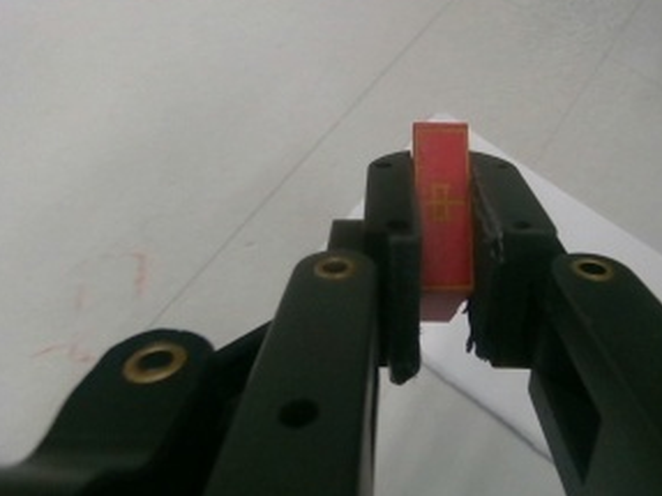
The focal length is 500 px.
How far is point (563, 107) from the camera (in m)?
0.269
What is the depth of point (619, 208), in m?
0.247
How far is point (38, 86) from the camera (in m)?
0.239
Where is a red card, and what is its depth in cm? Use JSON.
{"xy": [444, 213], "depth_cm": 10.5}
